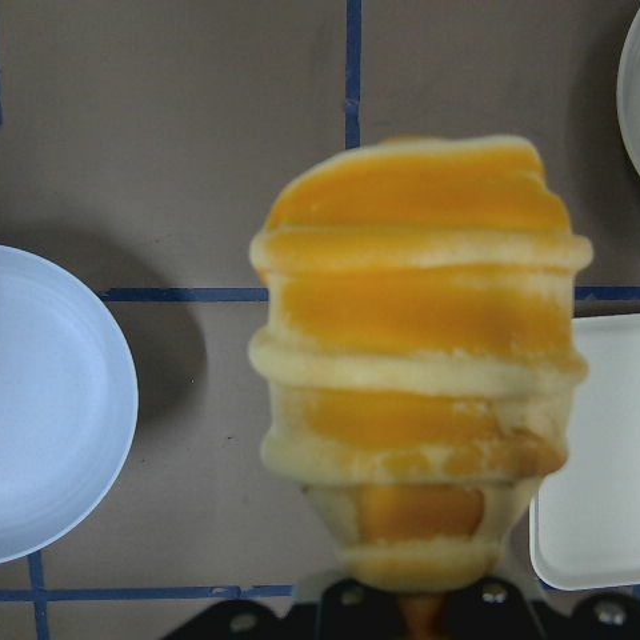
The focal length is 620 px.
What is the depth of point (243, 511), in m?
0.477
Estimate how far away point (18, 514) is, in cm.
44.2
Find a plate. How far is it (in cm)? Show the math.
Pixel: (34, 376)
Edges: (33, 255), (33, 550)
Apparent size = 550 - 255 = 295 px
Physical size: about 20.2 cm
Distance = focal length * physical size / apparent size = 620 * 20.2 / 295 = 42.5 cm
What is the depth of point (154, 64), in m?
0.414
